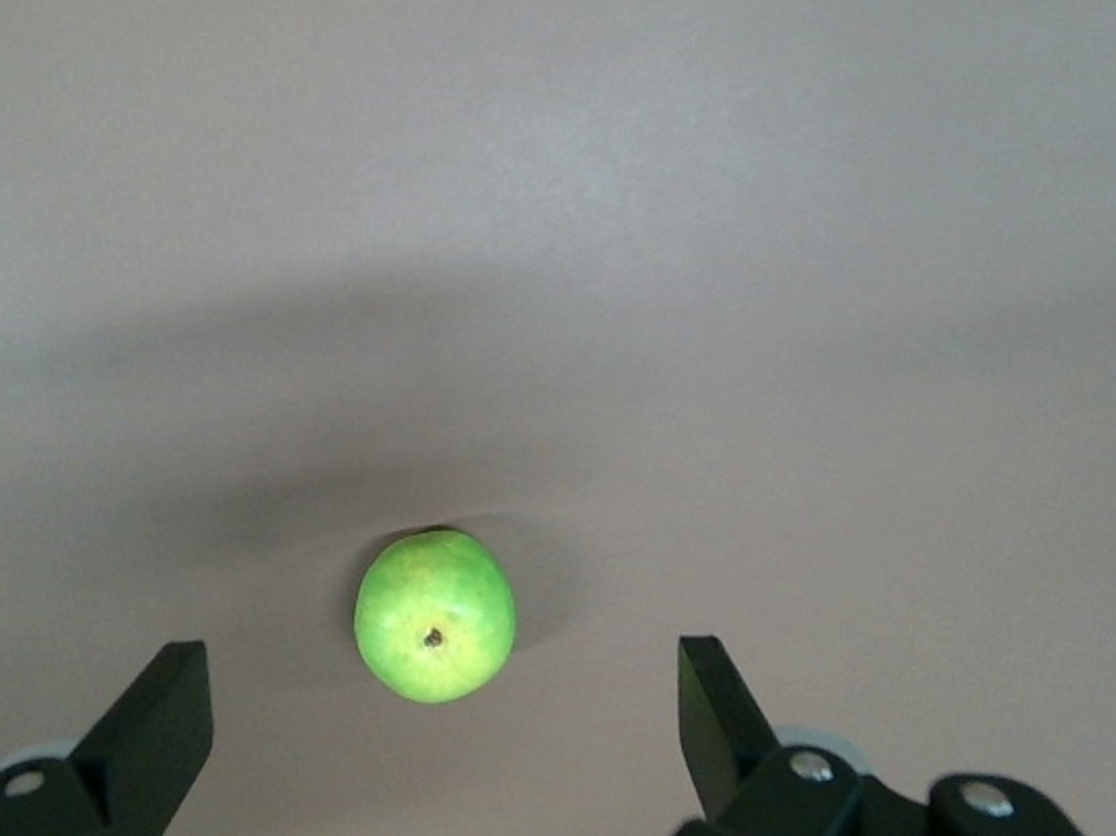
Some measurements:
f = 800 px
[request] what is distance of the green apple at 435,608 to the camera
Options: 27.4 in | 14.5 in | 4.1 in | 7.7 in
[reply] 14.5 in
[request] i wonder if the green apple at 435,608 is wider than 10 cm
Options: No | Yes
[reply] No
